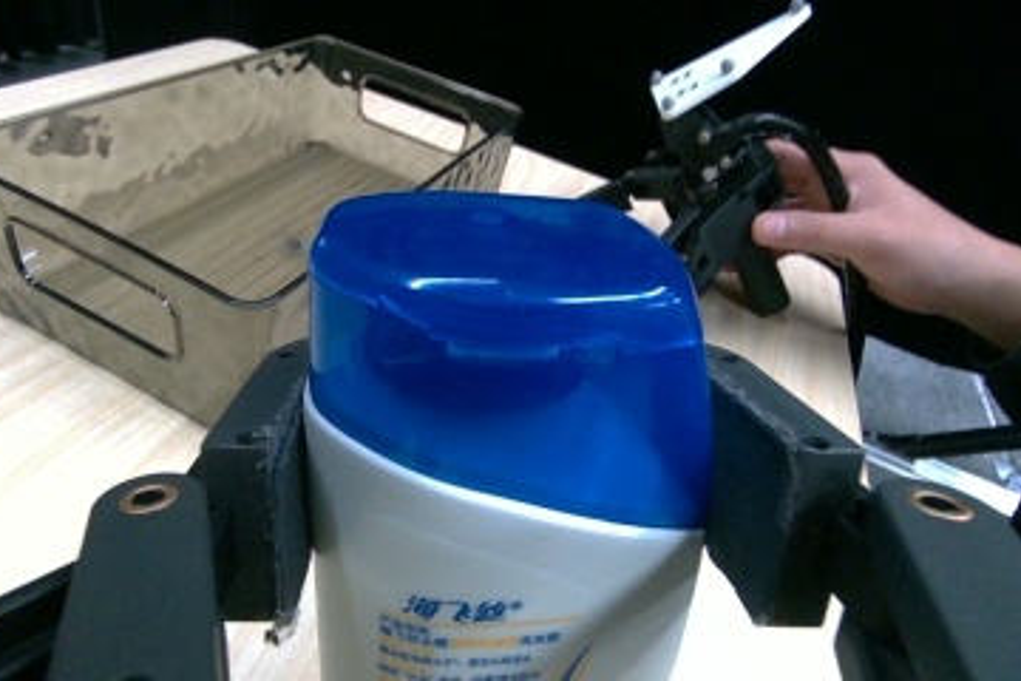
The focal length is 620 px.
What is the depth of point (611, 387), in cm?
6.9
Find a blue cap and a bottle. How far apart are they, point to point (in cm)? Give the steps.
Blue cap: pixel (509, 370), depth: about 6.7 cm
Bottle: pixel (509, 421), depth: about 6.8 cm
Gap in the image plane: about 0.6 cm
Depth gap = 6.8 - 6.7 = 0.1 cm
Distance = sqrt(gap in the image plane^2 + depth gap^2) = sqrt(0.6^2 + 0.1^2) = 0.6 cm
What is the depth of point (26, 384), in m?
0.248
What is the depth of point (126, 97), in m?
0.298
